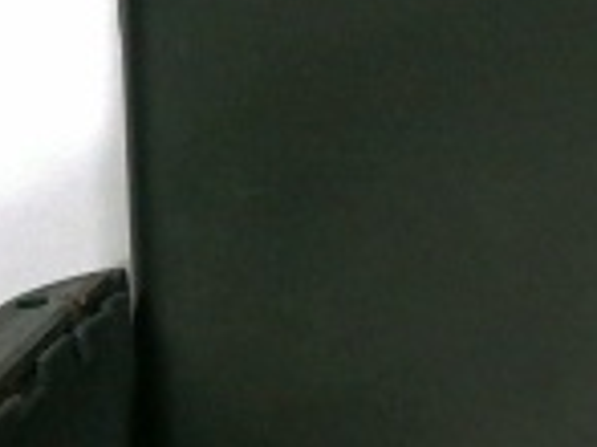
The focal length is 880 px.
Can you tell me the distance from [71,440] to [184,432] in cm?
1.3

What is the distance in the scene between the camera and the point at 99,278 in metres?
0.089

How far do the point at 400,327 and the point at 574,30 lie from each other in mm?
38

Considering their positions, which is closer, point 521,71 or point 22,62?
point 521,71

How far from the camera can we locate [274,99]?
97mm

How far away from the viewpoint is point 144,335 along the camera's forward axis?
3.65 inches

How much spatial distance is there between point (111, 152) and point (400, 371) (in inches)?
1.77

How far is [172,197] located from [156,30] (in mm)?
19

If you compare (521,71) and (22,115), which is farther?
(22,115)

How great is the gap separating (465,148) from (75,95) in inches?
2.06

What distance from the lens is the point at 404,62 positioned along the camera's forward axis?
9.6 cm

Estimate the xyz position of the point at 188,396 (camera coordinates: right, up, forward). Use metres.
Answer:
(-0.011, -0.017, 0.090)

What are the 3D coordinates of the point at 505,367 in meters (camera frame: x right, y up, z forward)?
(0.021, -0.014, 0.085)

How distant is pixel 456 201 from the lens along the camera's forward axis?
91 mm

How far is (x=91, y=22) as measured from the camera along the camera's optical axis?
0.397 ft

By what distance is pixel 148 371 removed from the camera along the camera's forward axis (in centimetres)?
9.1

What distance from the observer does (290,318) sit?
0.090 metres

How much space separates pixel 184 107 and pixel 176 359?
2.7 cm

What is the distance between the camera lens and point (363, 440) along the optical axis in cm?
8.5

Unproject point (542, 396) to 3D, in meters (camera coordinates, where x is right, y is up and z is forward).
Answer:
(0.024, -0.017, 0.084)
